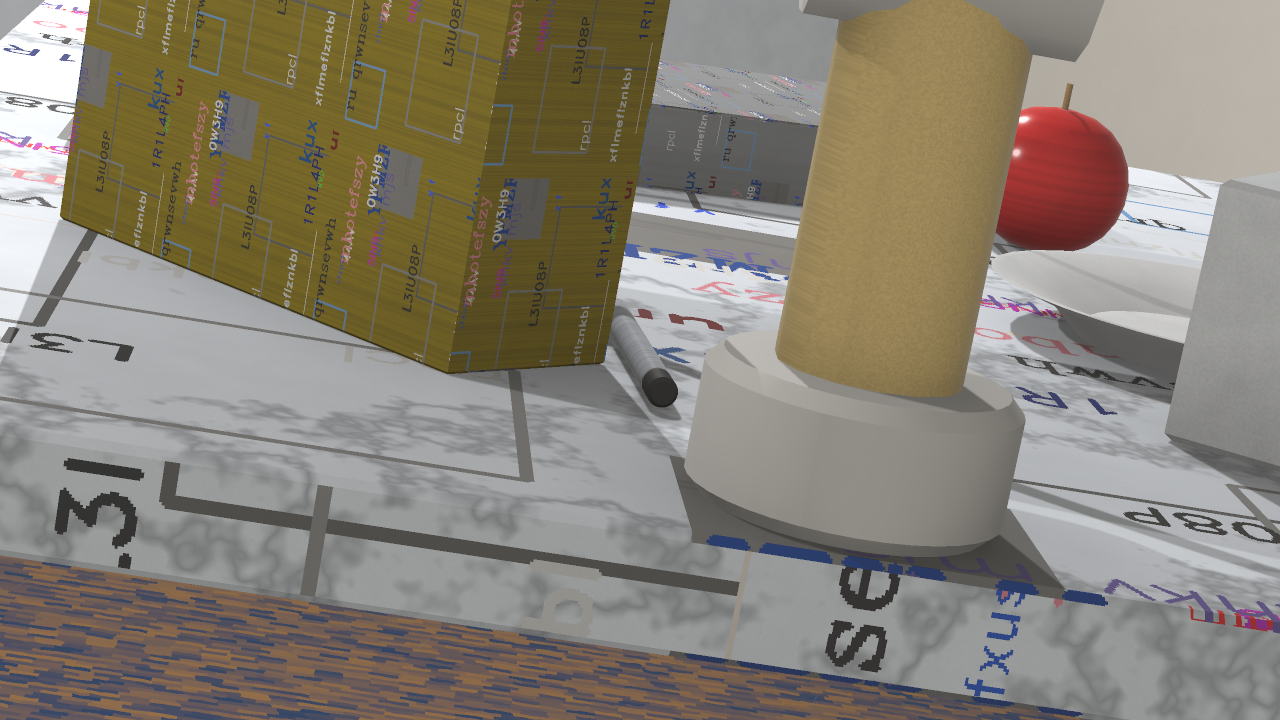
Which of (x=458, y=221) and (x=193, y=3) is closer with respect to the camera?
(x=458, y=221)

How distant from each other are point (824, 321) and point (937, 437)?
0.039 m

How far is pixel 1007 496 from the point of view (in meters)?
0.706

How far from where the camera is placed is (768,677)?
3.068m

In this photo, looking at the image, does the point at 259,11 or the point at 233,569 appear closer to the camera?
the point at 233,569

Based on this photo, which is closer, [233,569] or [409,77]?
[233,569]

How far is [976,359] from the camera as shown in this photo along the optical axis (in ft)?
3.049

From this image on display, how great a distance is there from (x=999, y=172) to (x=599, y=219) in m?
0.151

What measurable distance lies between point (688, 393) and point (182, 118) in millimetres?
167

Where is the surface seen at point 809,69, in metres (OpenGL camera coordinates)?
(0.269, 0.461, -4.735)

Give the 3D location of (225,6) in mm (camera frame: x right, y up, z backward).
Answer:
(-116, 99, -833)

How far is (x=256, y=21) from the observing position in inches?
32.45

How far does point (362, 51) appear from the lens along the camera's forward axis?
2.614 ft

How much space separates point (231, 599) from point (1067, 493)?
229.3 cm

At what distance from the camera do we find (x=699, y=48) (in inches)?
181.13

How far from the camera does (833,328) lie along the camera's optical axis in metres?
0.690

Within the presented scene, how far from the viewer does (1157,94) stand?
432.4 centimetres
